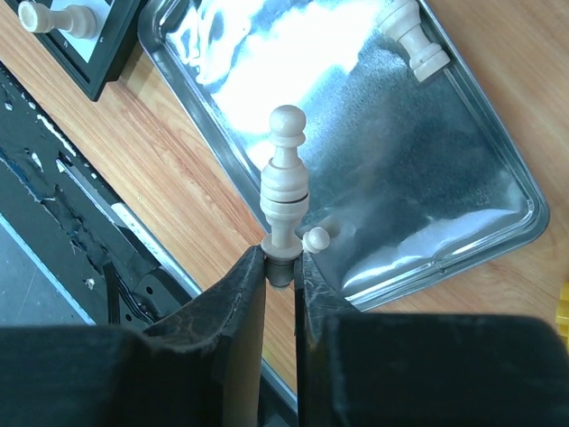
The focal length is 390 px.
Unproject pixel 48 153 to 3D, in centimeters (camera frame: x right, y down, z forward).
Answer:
(-17.7, -4.5, 29.3)

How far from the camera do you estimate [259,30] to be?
18.7 cm

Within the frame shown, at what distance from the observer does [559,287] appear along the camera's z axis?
0.164 m

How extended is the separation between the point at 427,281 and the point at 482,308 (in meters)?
0.029

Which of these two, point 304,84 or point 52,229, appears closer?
point 304,84

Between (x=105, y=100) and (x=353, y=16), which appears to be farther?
(x=105, y=100)

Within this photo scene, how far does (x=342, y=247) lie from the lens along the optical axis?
0.204m

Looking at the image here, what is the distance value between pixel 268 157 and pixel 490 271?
12.2 cm

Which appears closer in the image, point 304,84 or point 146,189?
point 304,84

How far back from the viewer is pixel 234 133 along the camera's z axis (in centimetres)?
21.1

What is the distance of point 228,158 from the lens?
214mm

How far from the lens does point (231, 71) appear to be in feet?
0.659

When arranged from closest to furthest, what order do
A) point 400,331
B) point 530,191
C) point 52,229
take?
1. point 400,331
2. point 530,191
3. point 52,229

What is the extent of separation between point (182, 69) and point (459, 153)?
0.490ft

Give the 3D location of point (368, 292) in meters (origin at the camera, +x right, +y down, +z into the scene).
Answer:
(0.044, 0.041, 0.203)

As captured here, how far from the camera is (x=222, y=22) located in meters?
0.194

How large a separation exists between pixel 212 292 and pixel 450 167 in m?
0.120

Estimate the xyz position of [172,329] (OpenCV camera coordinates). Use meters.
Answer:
(-0.021, 0.022, 0.073)

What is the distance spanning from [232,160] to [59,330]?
0.185m

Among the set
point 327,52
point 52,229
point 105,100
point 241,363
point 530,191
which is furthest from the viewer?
point 52,229

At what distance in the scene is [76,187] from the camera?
29.0 cm

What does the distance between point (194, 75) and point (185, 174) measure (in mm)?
59

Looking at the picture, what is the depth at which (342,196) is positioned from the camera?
0.641 feet
